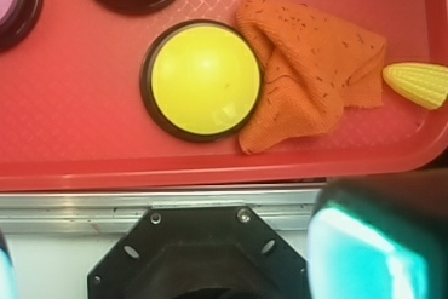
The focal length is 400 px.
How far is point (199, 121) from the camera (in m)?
0.26
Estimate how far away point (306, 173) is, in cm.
27.7
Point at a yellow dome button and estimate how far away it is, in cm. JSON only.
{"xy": [202, 79], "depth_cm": 25.6}
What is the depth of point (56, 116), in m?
0.29
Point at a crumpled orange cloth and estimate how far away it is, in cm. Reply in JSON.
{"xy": [308, 72], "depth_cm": 24.9}
